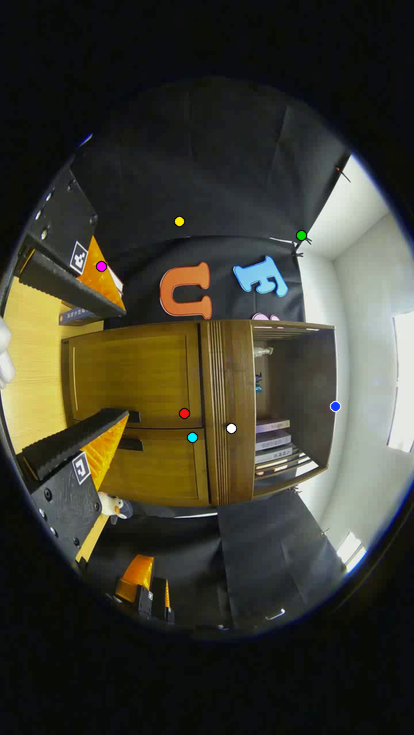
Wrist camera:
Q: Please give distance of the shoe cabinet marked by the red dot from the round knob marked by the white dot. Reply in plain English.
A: approx 14.6 cm
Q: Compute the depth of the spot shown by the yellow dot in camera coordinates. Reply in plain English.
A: That's 73.2 cm.
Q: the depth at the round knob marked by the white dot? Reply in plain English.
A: The depth is 45.6 cm.
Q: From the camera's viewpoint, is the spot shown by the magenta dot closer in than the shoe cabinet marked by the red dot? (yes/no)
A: yes
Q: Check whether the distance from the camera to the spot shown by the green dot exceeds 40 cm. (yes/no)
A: yes
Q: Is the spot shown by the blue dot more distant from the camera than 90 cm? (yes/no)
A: no
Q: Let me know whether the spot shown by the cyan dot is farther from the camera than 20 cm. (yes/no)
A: yes
